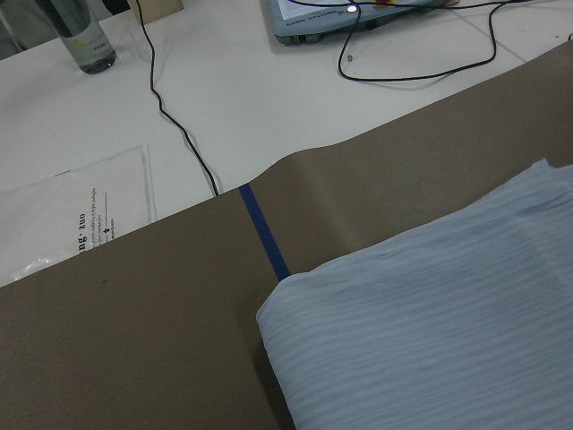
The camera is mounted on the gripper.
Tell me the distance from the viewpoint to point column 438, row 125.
around 0.366 metres

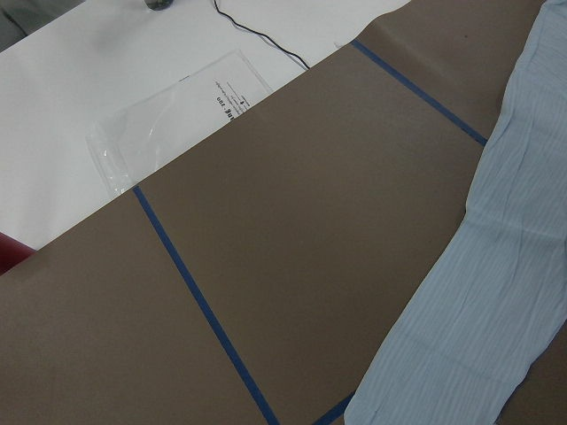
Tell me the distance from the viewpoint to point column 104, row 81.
around 0.870 metres

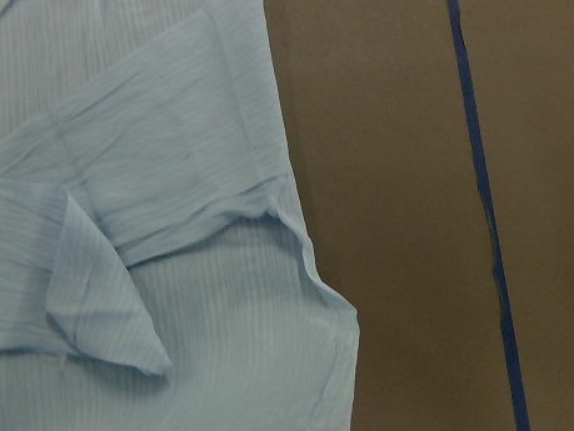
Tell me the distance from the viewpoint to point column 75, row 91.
around 0.462 metres

